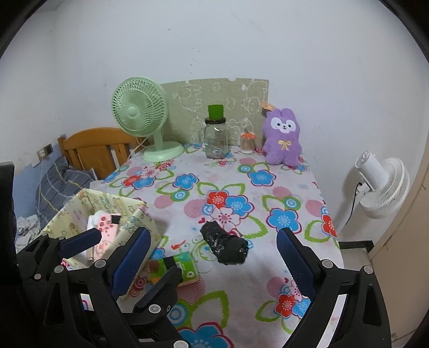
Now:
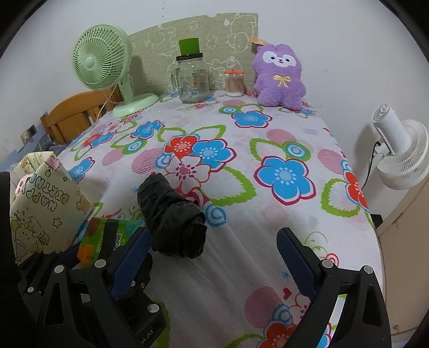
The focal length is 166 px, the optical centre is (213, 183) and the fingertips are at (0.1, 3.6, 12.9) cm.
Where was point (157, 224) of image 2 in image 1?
[220, 248]
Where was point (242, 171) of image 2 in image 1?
[259, 218]
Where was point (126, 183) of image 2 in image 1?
[184, 224]
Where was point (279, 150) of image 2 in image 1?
[280, 203]
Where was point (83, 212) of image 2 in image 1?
[156, 242]
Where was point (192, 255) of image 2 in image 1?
[241, 262]
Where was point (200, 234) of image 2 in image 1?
[246, 251]
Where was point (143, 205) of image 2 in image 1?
[209, 238]
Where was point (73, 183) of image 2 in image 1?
[153, 223]
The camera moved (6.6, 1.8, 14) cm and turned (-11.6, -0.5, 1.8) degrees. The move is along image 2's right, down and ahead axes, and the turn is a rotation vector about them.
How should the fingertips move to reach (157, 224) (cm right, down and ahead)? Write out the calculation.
In image 1: (220, 248)
Lens distortion: too large to triangulate
Depth by eye ~ 13.4 cm
Right of the camera ~ -4.8 cm
Down from the camera ~ 3.5 cm
From the fingertips = (right, down, depth) - fingertips = (-4.8, 3.5, 13.4) - (0.1, 3.6, 12.9) = (-4.9, -0.1, 0.5) cm
Between the fingers? maybe
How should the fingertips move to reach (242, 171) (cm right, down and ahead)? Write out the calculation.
In image 1: (259, 218)
Lens distortion: too large to triangulate
Depth by eye ~ 20.6 cm
Right of the camera = (x - centre x) * depth / focal length = (242 - 213) * 20.6 / 166 = 3.6 cm
Down from the camera = (y - centre y) * depth / focal length = (171 - 183) * 20.6 / 166 = -1.5 cm
From the fingertips = (right, down, depth) - fingertips = (3.6, -1.5, 20.6) - (0.1, 3.6, 12.9) = (3.5, -5.1, 7.7) cm
Between the fingers? no
